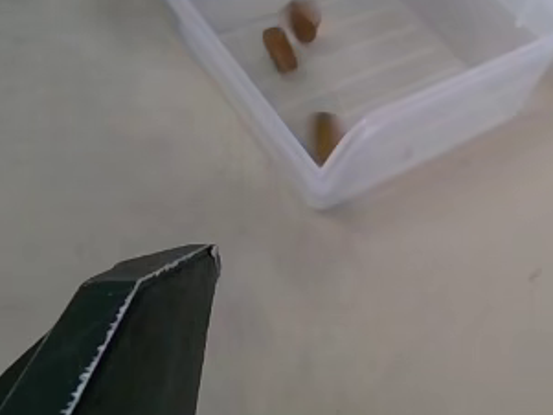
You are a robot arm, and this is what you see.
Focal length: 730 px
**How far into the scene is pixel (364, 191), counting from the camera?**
236 mm.

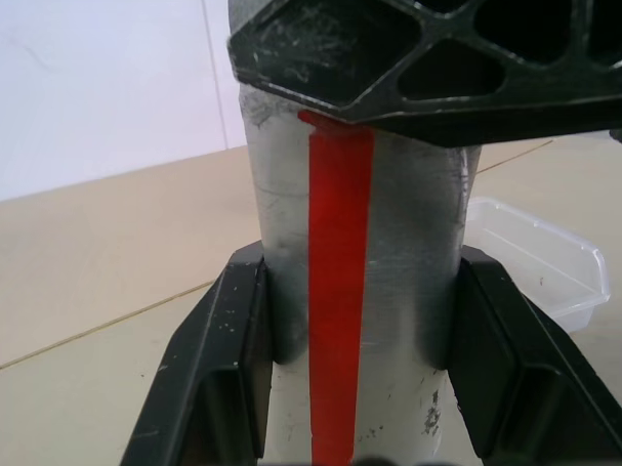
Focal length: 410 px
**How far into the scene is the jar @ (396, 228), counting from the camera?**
65 mm.

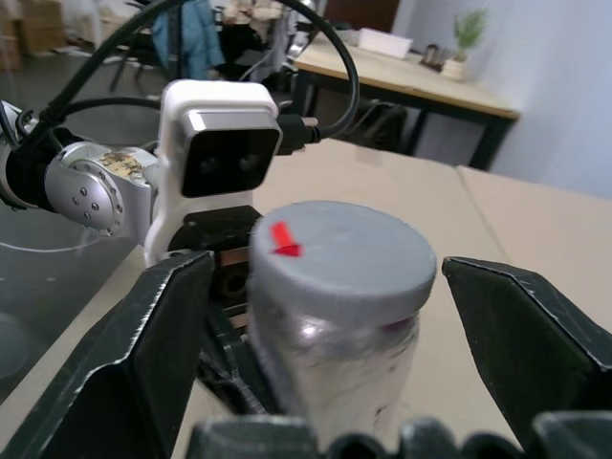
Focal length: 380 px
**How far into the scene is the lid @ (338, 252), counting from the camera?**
91 mm.

